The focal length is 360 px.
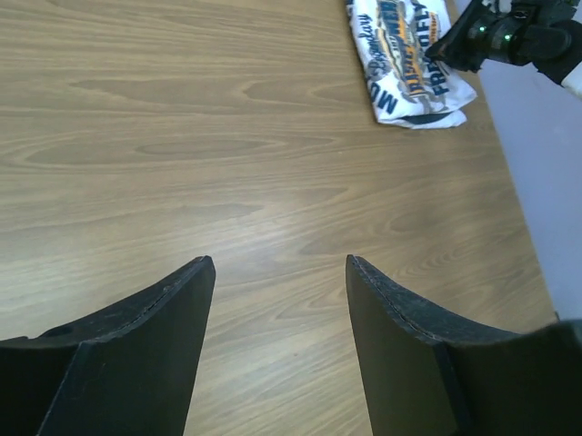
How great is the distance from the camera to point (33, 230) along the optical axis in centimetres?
31.3

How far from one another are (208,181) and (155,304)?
324 millimetres

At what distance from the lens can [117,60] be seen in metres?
0.382

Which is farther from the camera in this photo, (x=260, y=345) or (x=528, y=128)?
(x=528, y=128)

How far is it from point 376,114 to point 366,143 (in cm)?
5.2

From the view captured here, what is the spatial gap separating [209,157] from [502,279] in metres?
0.544

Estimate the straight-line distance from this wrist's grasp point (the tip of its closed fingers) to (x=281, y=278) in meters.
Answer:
0.274

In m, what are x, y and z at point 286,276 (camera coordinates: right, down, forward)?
(-0.008, 0.063, 0.423)

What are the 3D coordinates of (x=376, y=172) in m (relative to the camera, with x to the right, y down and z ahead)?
(0.123, -0.076, 0.531)

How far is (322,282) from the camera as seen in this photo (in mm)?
445

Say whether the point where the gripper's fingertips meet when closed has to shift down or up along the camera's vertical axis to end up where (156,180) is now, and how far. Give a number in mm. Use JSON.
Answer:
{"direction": "up", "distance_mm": 61}

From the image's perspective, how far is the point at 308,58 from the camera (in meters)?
0.517

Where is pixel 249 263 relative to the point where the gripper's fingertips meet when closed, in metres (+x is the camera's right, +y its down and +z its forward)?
(-0.044, 0.030, 0.255)

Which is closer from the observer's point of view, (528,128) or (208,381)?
(208,381)

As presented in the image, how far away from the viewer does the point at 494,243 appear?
2.089 feet

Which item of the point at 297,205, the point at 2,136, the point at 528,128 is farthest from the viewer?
the point at 528,128

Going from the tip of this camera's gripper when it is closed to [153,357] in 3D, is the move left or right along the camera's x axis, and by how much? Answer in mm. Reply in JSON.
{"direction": "left", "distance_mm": 28}

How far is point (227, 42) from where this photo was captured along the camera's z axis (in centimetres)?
45.5

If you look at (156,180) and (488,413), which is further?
(156,180)

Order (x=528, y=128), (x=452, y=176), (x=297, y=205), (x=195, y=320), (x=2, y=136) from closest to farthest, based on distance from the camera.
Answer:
(x=195, y=320) → (x=2, y=136) → (x=297, y=205) → (x=452, y=176) → (x=528, y=128)

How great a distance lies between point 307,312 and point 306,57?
0.360 m

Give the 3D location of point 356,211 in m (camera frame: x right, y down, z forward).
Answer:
(0.088, -0.017, 0.497)

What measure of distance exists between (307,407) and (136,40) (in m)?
0.457

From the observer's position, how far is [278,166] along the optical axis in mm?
452

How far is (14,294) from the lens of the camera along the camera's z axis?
0.975 ft

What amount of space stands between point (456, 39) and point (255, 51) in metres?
0.315

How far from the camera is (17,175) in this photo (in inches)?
12.45
